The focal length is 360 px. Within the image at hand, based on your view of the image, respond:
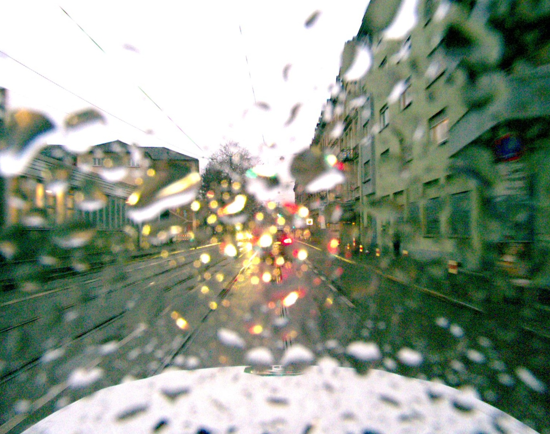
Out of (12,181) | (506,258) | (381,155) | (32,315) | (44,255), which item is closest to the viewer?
(32,315)

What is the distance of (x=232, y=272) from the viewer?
44.0 feet

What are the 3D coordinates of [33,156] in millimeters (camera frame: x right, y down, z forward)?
(-13156, -3242, 19288)

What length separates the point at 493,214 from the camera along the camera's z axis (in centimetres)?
768

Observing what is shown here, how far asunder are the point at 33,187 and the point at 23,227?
228 centimetres

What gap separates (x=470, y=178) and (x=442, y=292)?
107 inches

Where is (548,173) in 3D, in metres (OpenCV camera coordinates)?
(6.77, -1.05, 9.08)

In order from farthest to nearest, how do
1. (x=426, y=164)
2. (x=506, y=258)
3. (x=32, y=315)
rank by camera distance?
(x=426, y=164) → (x=506, y=258) → (x=32, y=315)

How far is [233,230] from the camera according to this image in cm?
7455

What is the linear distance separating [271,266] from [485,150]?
12756 mm

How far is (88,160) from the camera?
177 ft

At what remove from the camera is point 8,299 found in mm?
8302

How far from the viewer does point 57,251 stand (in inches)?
851

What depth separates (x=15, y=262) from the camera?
17.9m

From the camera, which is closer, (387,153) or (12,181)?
(12,181)

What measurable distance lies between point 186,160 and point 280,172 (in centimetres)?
2365

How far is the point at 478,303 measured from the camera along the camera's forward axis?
7.28m

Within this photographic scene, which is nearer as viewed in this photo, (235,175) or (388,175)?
(388,175)

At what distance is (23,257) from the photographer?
18620 millimetres

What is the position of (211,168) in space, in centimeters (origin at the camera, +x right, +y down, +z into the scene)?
(-993, -732, 5567)

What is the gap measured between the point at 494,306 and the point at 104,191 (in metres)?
27.4

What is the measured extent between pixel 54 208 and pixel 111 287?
48.1ft

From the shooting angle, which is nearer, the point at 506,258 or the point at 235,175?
the point at 506,258
